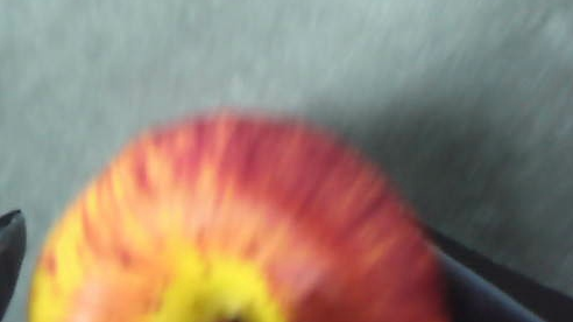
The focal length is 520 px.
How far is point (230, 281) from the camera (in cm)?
7.3
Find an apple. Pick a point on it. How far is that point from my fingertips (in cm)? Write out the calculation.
Where the fingertips would meet: at (212, 224), depth ≈ 13.4 cm
Apple: at (239, 243), depth ≈ 7.3 cm
Forward = object depth - fingertip depth = 7.3 - 13.4 = -6.1 cm
Right of the fingertips ≈ 0.4 cm
Down from the fingertips ≈ -0.9 cm
Total distance = √(forward² + right² + down²) = √((-6.1)² + 0.4² + (-0.9)²) = 6.2 cm
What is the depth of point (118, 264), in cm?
7.6
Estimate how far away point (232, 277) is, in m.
0.07
